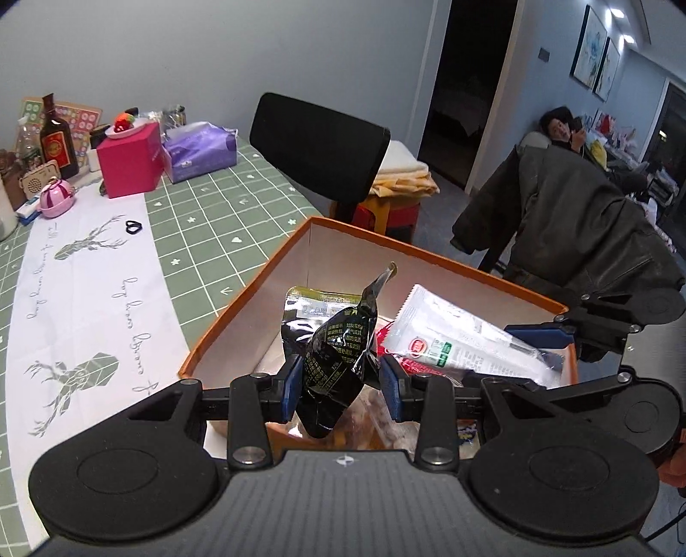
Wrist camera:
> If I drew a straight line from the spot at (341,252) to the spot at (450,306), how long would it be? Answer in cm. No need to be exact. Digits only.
16
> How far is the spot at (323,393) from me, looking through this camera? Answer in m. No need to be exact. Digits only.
0.14
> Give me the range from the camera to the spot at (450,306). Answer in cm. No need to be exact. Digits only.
22
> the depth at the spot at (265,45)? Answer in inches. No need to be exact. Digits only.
28
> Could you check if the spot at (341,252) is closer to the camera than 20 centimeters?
No.
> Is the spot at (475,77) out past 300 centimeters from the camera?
No.
